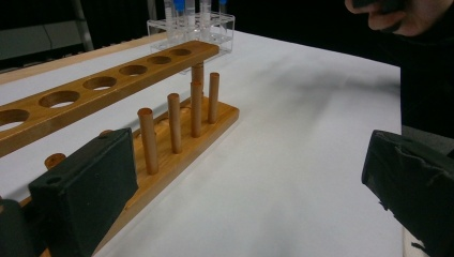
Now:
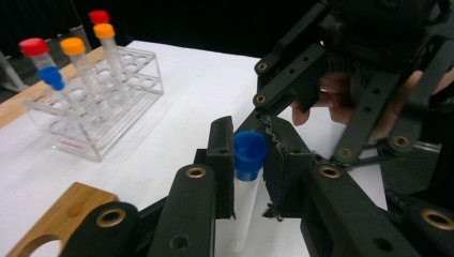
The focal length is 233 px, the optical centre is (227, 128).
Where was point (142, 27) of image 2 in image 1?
hidden
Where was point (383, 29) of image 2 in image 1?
out of view
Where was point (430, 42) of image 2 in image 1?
out of view
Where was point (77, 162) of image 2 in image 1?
hidden
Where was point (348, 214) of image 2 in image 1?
on the gripper
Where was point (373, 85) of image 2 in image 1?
out of view
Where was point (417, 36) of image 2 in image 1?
out of view
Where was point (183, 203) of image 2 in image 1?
on the gripper
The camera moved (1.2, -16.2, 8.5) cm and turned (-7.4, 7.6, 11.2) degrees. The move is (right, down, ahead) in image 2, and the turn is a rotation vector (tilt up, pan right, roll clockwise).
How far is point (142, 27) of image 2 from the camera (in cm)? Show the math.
In image 1: hidden, so can't triangulate
Estimated depth ~ 112.7 cm
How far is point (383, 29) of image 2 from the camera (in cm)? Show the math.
In image 1: out of view, so can't triangulate
Estimated depth ~ 11.6 cm
